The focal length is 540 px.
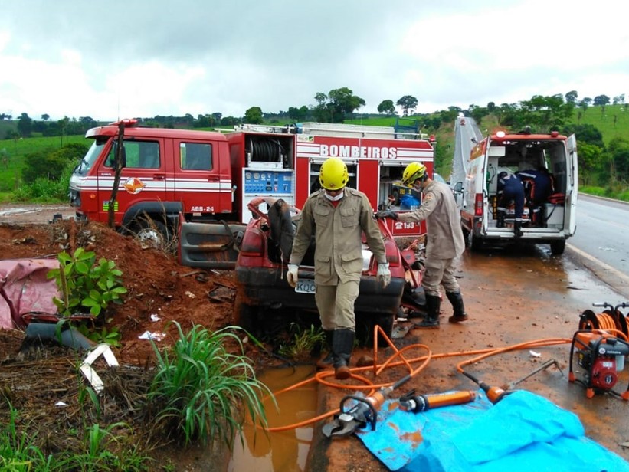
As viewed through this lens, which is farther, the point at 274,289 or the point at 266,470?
the point at 274,289

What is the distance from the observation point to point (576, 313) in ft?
22.8

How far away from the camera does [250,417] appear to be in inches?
166

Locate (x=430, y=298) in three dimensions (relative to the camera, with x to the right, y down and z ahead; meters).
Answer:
(1.33, 0.72, 6.23)

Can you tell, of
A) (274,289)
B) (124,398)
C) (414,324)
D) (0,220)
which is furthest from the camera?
(0,220)

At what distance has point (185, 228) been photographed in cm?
650

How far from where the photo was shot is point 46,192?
23492 mm

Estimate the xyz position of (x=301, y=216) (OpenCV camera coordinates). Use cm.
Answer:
(-11, -17, 482)

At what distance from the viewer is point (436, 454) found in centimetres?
293

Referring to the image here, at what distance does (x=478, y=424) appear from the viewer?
3229 mm

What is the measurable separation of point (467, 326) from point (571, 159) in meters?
5.64

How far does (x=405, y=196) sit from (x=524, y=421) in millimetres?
9440

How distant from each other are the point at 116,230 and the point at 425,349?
6.03m

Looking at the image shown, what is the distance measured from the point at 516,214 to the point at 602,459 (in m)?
7.96

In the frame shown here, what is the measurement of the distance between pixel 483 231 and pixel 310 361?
6.42m

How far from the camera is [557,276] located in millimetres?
9316

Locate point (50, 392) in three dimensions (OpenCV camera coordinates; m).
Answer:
(-1.63, 0.97, 3.40)

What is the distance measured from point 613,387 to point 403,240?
772 centimetres

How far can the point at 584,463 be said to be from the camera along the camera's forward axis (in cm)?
291

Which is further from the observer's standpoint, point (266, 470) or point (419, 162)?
point (419, 162)

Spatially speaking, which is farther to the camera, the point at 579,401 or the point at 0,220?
the point at 0,220

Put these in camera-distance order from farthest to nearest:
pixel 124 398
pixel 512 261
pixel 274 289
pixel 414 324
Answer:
pixel 512 261, pixel 414 324, pixel 274 289, pixel 124 398

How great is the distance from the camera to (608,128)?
62110 mm
